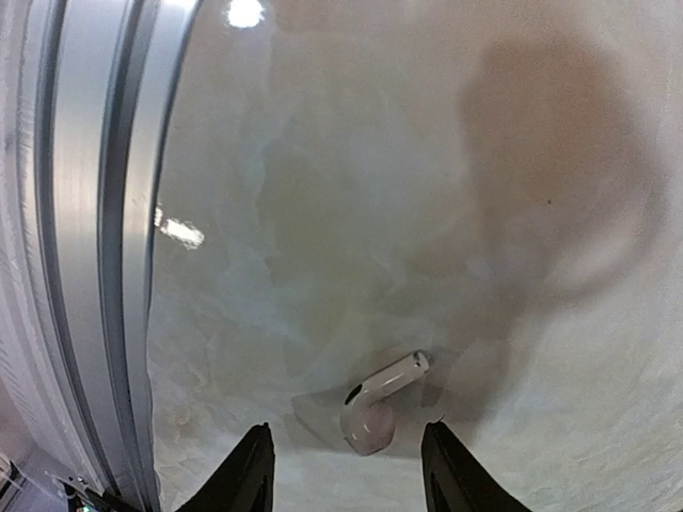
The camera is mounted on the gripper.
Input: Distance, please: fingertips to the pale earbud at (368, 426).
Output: It measures 0.8 cm.
